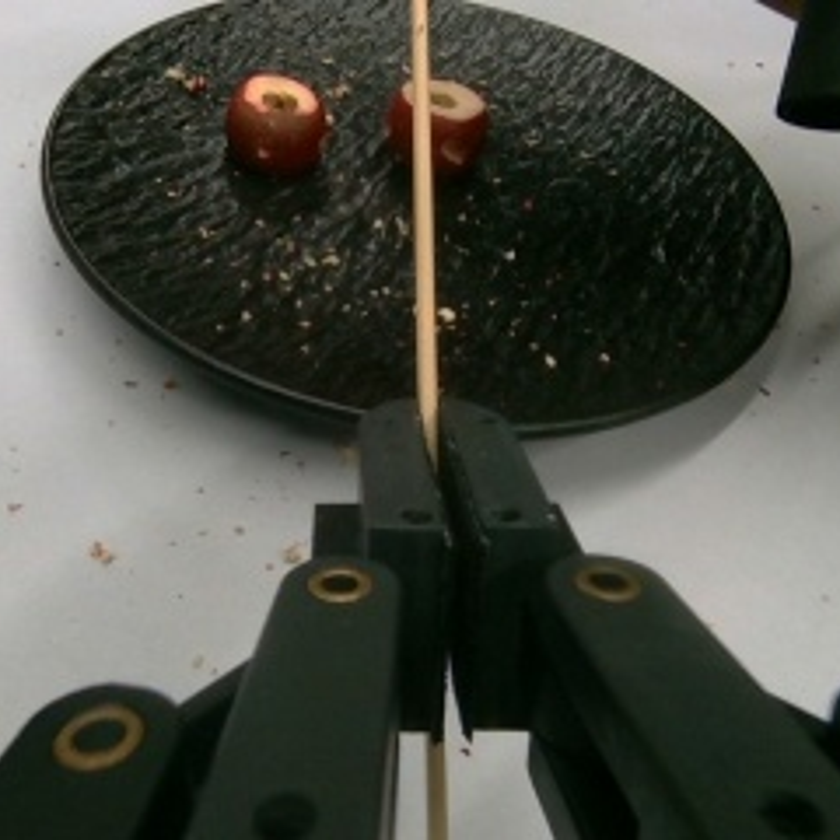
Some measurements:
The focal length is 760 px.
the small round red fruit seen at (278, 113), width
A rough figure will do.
Around 28 mm, I'd say.
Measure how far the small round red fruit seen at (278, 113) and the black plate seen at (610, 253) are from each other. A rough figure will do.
About 102 mm, straight-line.
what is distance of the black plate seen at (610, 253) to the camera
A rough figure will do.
The black plate seen at (610, 253) sits about 216 mm away.
